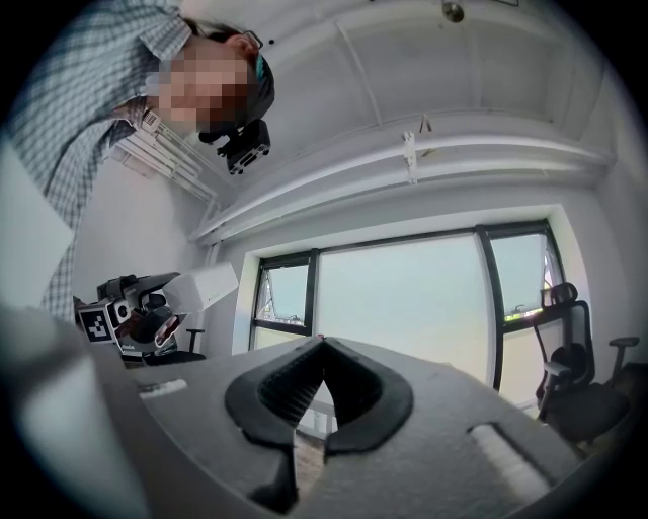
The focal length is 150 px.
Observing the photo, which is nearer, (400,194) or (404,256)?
(400,194)

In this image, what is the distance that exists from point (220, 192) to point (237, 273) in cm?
155.6

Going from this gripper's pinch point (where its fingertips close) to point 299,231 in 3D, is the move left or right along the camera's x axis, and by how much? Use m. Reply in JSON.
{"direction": "left", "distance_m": 0.276}

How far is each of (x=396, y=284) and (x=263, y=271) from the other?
65.91 inches

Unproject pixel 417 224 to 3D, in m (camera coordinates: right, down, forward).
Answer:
(0.748, -0.274, 1.136)

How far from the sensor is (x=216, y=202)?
7.030ft

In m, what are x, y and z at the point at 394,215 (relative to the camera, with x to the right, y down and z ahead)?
(0.546, -0.342, 1.152)

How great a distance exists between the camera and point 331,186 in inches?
43.40

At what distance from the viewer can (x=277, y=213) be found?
1386 mm

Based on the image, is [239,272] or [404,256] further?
[239,272]

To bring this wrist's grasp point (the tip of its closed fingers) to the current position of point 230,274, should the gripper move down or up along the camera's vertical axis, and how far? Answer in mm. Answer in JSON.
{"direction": "up", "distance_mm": 24}

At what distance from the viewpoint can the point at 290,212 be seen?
1371 mm

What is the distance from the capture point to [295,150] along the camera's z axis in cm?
189.3

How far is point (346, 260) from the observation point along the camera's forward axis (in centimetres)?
159.8

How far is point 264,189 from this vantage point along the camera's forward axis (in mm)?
1176

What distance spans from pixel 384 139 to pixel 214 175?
8.781 feet

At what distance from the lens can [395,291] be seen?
1284mm

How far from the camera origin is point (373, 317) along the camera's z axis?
1.29 meters

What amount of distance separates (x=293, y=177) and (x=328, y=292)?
43.86 inches

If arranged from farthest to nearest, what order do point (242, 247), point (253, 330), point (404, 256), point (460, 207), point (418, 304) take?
1. point (242, 247)
2. point (253, 330)
3. point (404, 256)
4. point (418, 304)
5. point (460, 207)

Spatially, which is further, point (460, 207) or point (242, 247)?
point (242, 247)

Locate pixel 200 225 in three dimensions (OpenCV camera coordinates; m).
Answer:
(-1.919, -0.494, 1.932)

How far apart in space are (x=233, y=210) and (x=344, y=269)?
1295 millimetres

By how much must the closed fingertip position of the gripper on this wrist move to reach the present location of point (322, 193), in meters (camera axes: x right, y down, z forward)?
(-0.025, -0.557, 1.031)

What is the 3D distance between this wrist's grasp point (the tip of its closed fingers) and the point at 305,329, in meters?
1.50

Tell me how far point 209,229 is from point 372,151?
6.612ft

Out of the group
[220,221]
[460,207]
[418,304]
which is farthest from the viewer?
[220,221]
